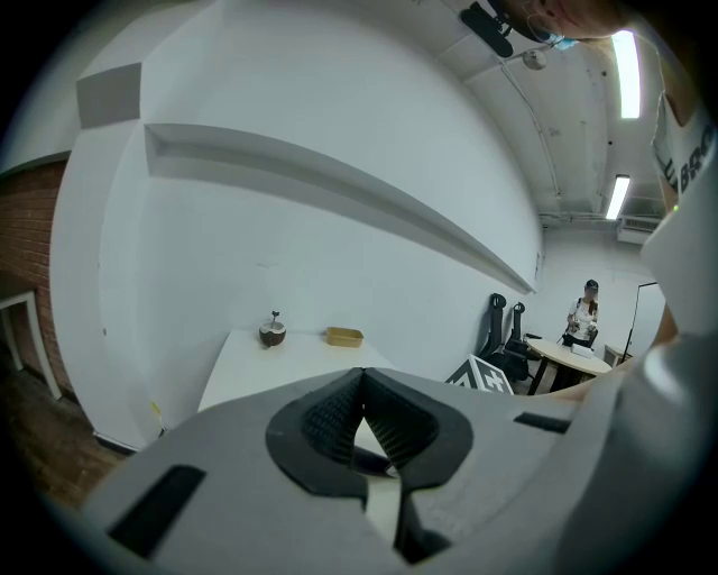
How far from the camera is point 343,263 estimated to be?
831mm

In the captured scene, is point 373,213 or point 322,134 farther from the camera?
point 373,213

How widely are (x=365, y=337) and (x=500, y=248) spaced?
5.315 ft

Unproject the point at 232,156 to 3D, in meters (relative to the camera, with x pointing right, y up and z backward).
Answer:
(-0.552, 0.551, -0.513)

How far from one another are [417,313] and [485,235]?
89.7 centimetres

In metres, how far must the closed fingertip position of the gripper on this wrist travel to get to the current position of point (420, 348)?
1.278

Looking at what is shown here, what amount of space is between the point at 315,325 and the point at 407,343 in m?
0.684

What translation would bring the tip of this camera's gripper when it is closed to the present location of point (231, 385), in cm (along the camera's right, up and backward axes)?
(-34.3, -20.5, -22.4)

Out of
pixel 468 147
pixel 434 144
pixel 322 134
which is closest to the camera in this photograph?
pixel 322 134

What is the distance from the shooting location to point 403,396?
6.9cm

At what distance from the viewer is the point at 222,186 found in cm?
52.4

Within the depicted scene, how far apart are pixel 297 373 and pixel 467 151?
5.808ft

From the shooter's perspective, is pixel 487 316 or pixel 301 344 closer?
pixel 301 344

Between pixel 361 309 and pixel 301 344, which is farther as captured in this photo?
pixel 361 309

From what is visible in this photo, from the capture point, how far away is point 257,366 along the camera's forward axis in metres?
0.446

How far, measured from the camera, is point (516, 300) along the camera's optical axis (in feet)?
8.079

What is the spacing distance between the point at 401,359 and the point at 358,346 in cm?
55.1

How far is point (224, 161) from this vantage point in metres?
0.502

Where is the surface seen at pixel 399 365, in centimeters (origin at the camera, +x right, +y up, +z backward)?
(27.5, -58.4, -115.1)

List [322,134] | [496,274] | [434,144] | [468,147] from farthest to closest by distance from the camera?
[496,274]
[468,147]
[434,144]
[322,134]

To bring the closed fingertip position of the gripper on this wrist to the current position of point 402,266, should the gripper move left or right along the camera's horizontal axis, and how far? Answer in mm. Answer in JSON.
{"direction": "right", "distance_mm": 236}

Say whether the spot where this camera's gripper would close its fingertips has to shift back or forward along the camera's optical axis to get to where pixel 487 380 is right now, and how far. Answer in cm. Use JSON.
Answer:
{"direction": "forward", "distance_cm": 5.0}

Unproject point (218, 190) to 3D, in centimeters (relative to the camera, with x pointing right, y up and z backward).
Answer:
(-59.3, 39.3, -51.9)

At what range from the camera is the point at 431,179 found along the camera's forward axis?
2.756ft

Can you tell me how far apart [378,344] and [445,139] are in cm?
144.3

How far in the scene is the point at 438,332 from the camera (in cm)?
130.7

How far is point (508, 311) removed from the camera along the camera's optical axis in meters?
2.272
